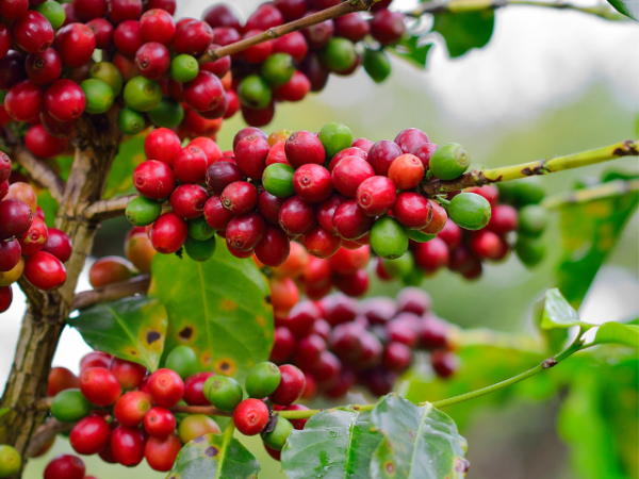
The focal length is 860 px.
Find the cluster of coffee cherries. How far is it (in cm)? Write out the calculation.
Location: (299, 193)
Opposite edges: (127, 209), (481, 196)
Apparent size = √((481 - 127)² + (209 - 196)²) = 354 px
Physical size ≈ 11.2 cm
Distance = focal length × physical size / apparent size = 860 × 11.2 / 354 = 27.2 cm
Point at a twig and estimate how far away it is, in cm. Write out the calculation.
Location: (112, 292)
Opposite edges: (71, 304), (150, 281)
Apparent size = √((150 - 71)² + (304 - 281)²) = 82 px
Physical size ≈ 3.2 cm
Distance = focal length × physical size / apparent size = 860 × 3.2 / 82 = 33.6 cm
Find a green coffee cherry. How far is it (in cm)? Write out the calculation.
Location: (470, 211)
Opposite edges: (451, 204), (489, 217)
Apparent size = √((489 - 451)² + (217 - 204)²) = 40 px
Physical size ≈ 1.2 cm
Distance = focal length × physical size / apparent size = 860 × 1.2 / 40 = 25.8 cm
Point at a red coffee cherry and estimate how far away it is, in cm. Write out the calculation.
Location: (75, 44)
Opposite edges: (75, 67), (76, 23)
Apparent size = √((76 - 75)² + (67 - 23)²) = 44 px
Physical size ≈ 1.5 cm
Distance = focal length × physical size / apparent size = 860 × 1.5 / 44 = 29.3 cm
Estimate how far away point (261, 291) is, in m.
0.344
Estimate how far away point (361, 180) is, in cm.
25.7
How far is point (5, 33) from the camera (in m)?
0.279
